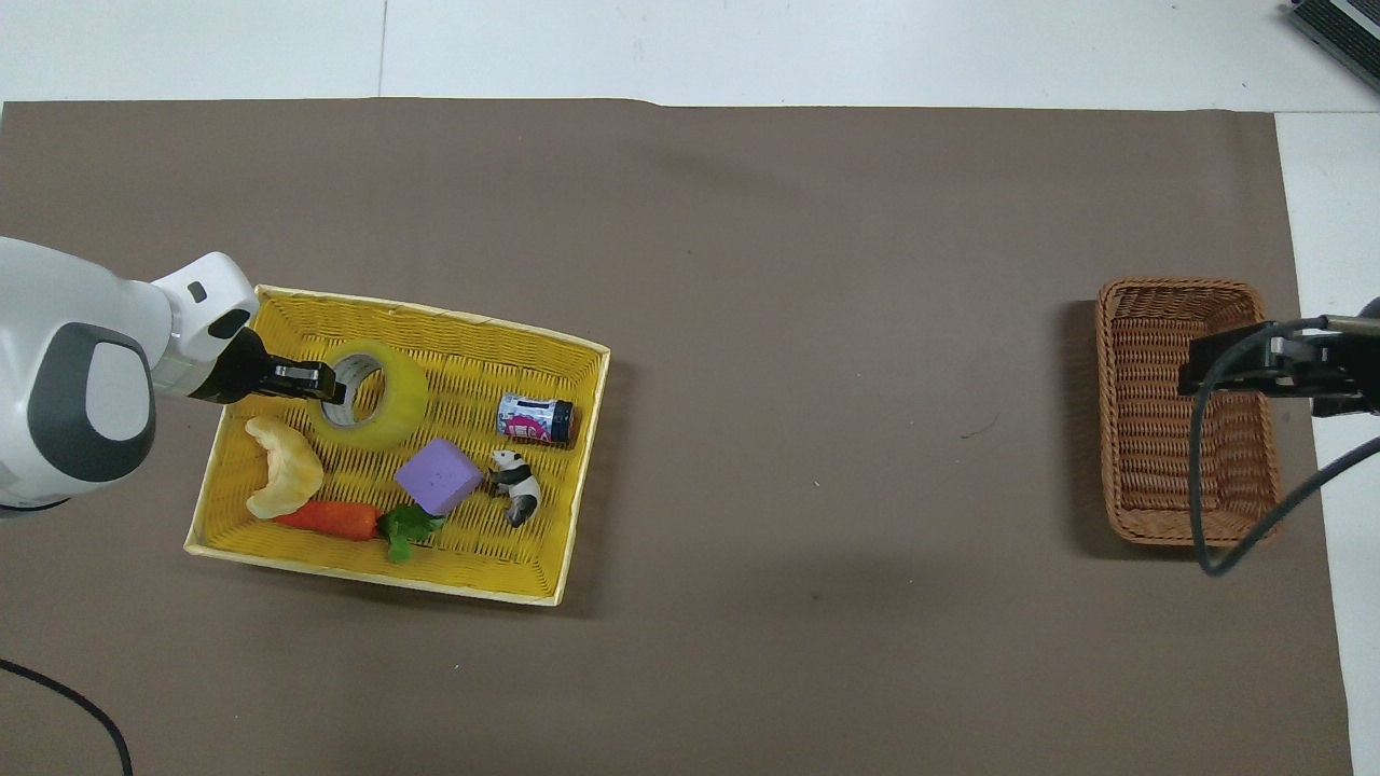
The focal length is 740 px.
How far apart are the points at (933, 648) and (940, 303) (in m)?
0.405
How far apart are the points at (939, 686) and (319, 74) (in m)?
1.056
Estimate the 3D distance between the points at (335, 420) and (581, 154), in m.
0.430
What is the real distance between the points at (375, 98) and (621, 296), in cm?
40.2
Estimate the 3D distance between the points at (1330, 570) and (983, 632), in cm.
41.0
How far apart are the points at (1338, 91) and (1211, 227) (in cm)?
25.7
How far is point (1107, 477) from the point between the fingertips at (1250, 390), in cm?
35.2
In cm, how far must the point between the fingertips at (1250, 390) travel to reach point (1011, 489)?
38.2
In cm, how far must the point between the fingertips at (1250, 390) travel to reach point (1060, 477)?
38.7
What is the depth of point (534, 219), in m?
0.905
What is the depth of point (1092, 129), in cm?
93.3
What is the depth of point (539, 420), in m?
0.818
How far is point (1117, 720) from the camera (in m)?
0.833
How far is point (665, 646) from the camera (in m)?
0.843
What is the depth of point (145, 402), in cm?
53.3
